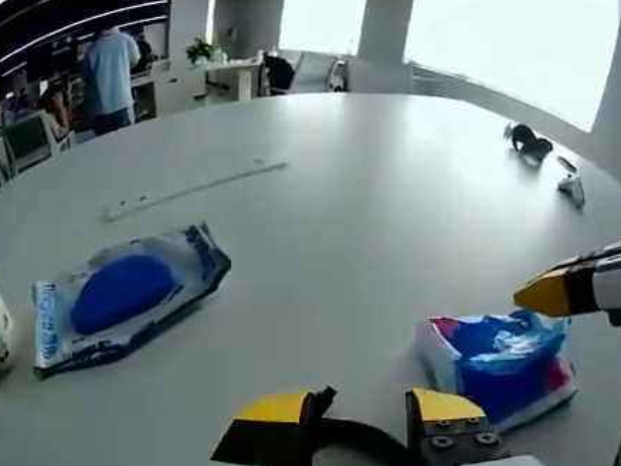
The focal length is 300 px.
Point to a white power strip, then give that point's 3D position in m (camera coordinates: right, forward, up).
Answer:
(194,187), at (-0.170, 0.416, 0.069)

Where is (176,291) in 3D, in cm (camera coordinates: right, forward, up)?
(-11.8, 24.1, -4.7)

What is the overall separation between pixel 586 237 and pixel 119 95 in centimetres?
277.6

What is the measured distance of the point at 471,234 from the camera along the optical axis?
13.60 inches

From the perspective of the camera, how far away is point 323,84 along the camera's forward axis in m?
2.405

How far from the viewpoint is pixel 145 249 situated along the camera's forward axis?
11.04 inches

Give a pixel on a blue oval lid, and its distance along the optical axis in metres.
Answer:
[124, 293], 0.231 metres

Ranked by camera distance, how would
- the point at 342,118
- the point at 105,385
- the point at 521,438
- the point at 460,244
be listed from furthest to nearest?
1. the point at 342,118
2. the point at 460,244
3. the point at 105,385
4. the point at 521,438

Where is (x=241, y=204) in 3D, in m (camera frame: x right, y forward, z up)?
(-0.088, 0.376, 0.037)

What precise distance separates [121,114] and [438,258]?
2635 millimetres

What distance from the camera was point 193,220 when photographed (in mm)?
346

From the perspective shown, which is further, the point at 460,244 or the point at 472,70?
the point at 472,70

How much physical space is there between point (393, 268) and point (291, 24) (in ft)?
14.709

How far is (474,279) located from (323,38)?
12.446 ft

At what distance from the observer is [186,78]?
8.396 ft

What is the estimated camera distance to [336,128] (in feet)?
2.235

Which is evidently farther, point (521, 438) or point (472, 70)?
point (472, 70)

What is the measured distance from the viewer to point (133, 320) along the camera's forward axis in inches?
8.56

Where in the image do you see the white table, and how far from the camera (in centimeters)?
(352, 221), 35.3 centimeters

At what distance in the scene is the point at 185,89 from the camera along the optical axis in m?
2.608
